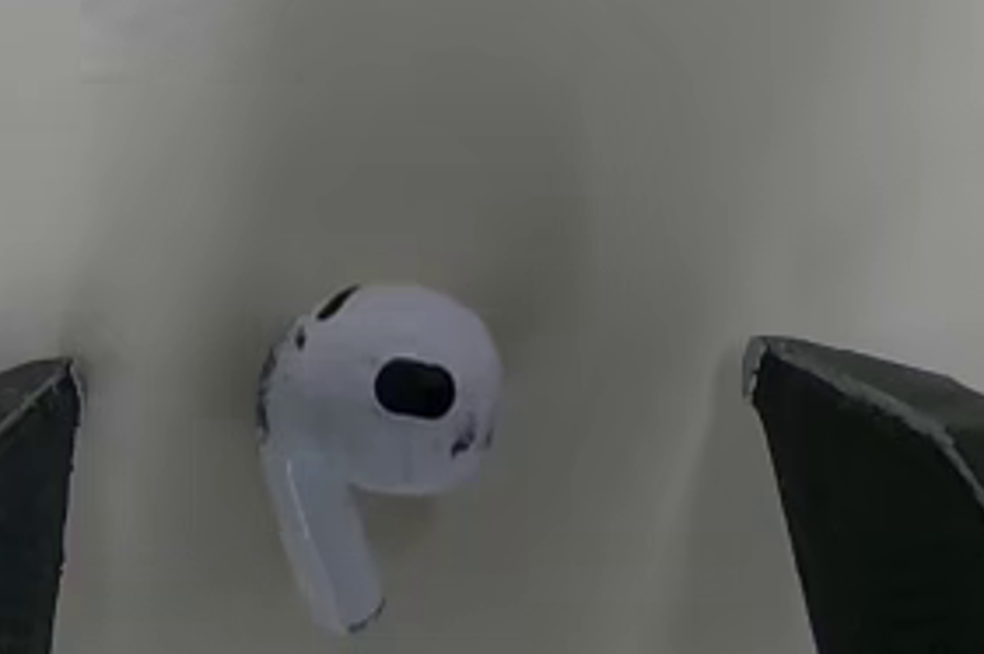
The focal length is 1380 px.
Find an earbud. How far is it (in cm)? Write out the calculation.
Pixel: (379, 393)
Endpoints: (285, 541), (450, 299)
Span in pixels = √((450 − 285)² + (541 − 299)²) = 293 px
Physical span ≈ 2.2 cm
Distance = focal length × physical span ÷ span in pixels = 1380 × 2.2 ÷ 293 = 10.4 cm
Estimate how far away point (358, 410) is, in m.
0.098
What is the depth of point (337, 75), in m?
0.096
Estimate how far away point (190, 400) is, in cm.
10.4
